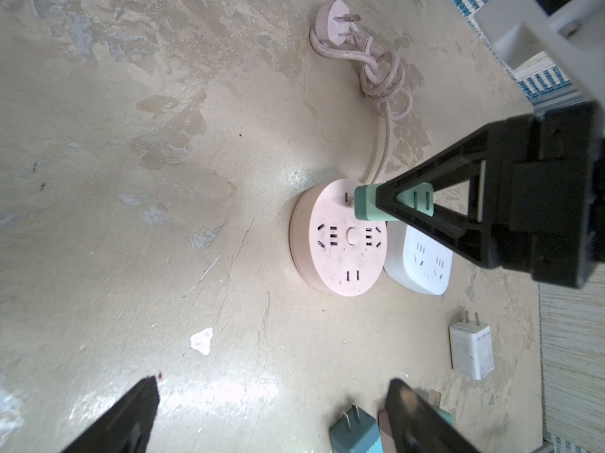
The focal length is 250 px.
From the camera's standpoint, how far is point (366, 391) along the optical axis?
0.282 meters

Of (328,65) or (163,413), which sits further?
(328,65)

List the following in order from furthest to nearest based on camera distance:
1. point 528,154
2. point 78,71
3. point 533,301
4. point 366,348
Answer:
point 533,301 → point 366,348 → point 78,71 → point 528,154

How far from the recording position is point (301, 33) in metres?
0.255

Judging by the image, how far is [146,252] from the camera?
0.161 meters

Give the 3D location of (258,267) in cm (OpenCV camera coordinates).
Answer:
(-3.9, 3.2, 21.2)

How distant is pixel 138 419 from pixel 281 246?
16.1 cm

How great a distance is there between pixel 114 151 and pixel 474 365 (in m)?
0.457

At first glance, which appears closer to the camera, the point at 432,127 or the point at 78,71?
the point at 78,71

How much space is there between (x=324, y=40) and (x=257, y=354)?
282 millimetres

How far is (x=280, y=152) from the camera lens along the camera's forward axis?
231 millimetres

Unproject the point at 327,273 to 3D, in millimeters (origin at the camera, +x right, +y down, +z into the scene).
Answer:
(19, 37, 219)

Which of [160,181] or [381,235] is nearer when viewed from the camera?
[160,181]

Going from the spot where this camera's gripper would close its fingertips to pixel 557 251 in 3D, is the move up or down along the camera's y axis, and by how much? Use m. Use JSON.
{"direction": "up", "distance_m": 0.039}

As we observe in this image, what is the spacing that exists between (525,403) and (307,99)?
65.0 centimetres

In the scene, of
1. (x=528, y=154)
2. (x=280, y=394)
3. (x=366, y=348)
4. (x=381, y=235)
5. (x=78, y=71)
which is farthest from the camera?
(x=366, y=348)

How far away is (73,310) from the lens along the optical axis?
13.6cm

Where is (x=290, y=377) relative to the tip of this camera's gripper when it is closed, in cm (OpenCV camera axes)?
(0.0, 7.5, 13.1)

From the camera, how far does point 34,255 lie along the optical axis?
0.127 m

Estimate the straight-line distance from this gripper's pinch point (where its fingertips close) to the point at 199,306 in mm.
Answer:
108

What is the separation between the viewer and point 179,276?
0.173m

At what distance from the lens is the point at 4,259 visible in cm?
11.9

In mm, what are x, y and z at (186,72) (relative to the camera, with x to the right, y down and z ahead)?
(-90, -112, 183)

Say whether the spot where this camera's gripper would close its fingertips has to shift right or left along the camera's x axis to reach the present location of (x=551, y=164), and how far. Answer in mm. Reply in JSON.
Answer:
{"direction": "right", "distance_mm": 107}

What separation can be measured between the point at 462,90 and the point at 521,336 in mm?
446

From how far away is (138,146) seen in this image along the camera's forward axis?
0.529 ft
